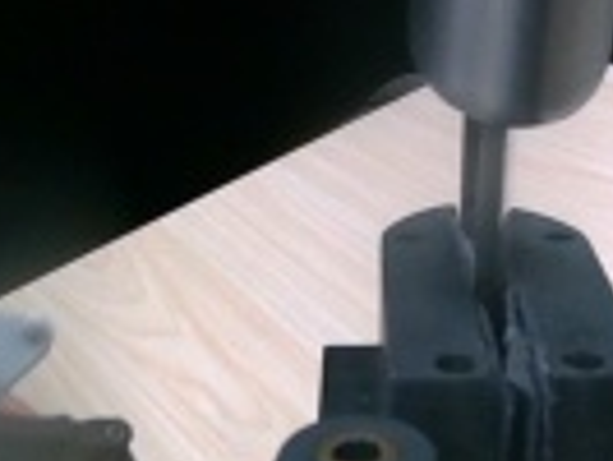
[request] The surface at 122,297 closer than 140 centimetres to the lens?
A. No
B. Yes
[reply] B
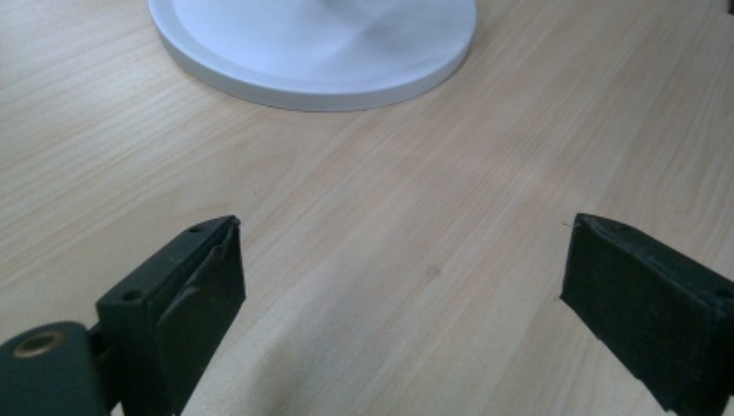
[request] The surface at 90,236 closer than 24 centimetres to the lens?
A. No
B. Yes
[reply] B
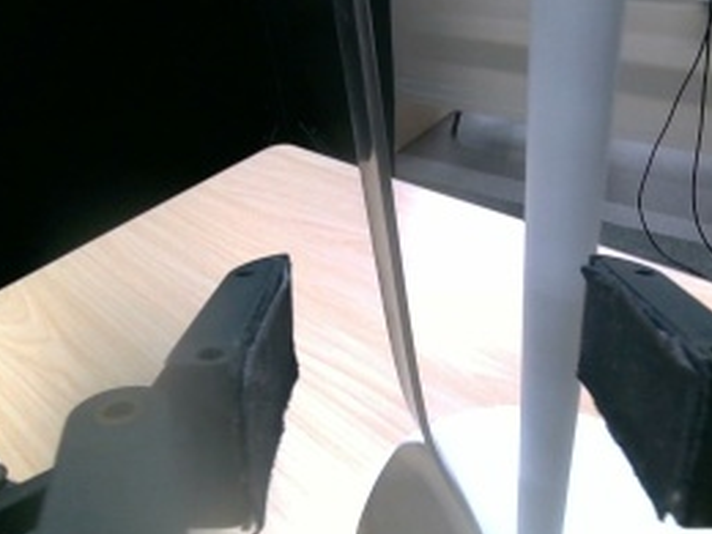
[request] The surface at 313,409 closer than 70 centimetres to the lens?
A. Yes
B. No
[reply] A
